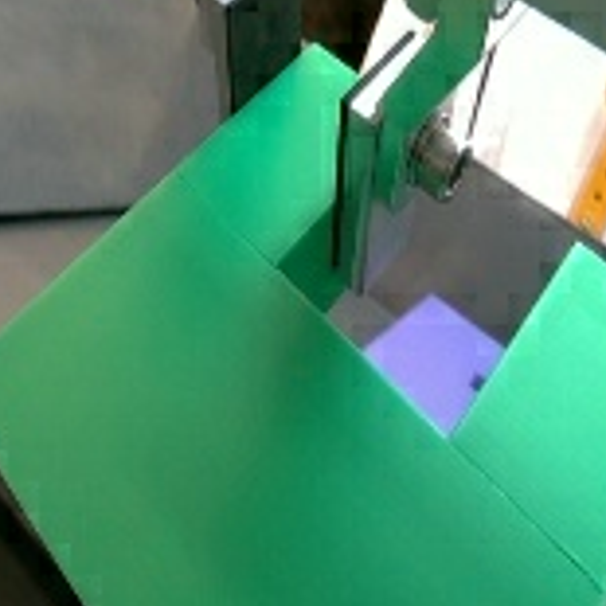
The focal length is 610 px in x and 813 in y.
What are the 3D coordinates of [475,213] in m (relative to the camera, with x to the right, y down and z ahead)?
(0.176, -0.069, 0.635)

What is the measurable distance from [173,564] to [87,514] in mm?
16

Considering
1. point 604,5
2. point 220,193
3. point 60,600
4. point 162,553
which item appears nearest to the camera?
point 604,5

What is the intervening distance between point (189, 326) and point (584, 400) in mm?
71

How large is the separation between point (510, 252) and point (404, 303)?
4.49 inches

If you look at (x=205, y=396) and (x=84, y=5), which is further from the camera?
(x=84, y=5)

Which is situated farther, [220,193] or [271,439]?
[220,193]

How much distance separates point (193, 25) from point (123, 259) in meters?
0.611

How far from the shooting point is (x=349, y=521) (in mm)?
96

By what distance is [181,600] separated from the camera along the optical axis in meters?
0.091

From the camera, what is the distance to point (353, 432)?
10.3 centimetres

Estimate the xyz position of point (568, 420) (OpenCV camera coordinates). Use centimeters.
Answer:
(4.5, 1.5, 10.5)

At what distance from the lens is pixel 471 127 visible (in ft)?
2.396

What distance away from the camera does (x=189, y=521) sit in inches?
3.78

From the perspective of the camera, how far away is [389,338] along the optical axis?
431mm

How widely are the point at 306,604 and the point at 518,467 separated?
0.126 feet

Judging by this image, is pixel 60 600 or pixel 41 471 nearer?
pixel 41 471

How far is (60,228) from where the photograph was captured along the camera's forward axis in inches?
17.68

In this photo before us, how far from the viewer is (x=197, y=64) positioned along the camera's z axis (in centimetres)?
67.1

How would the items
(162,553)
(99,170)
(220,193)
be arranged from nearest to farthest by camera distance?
(162,553), (220,193), (99,170)

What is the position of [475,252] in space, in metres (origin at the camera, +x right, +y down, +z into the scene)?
(0.177, -0.039, 0.637)

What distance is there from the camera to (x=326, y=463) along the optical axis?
0.101m

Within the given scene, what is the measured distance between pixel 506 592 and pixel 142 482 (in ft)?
0.191
